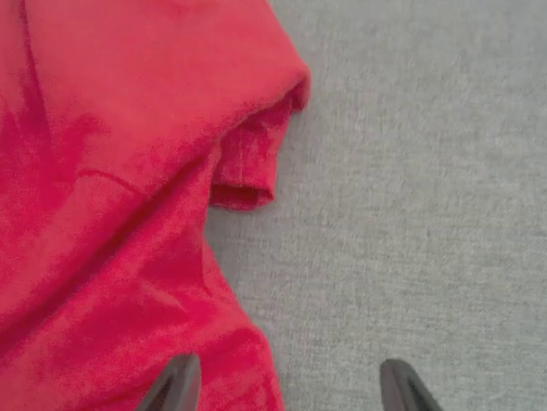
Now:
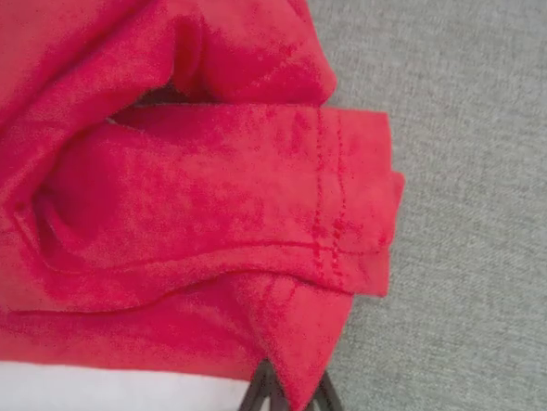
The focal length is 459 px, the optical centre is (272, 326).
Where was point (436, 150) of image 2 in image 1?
[301, 190]
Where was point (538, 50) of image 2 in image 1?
[377, 102]
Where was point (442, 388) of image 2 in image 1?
[328, 381]
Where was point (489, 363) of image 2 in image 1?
[366, 354]
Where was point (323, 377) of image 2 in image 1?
moved
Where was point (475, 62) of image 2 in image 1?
[327, 119]
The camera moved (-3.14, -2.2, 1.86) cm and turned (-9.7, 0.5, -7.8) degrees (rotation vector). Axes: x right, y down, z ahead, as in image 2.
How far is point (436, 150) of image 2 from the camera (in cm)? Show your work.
In image 1: (301, 190)
Lens distortion: small
With the camera's turn undone = (301, 190) rotated by (9.7, -0.5, 7.8) degrees = (324, 106)
Disparity in x = 324 - 436 = -112 px
Pixels from centre = 324 - 272 = 52 px
Depth = (focal length × move right - pixels from centre × move ahead) / disparity = (459 × (-3.14) - 52 × 1.86) / (-112) = (-1441.26 - 96.72) / (-112) = -1537.98 / (-112) = 13.7 cm
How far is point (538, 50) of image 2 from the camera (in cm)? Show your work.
In image 1: (377, 102)
Lens distortion: too large to triangulate
Depth by eye ≈ 14.2 cm
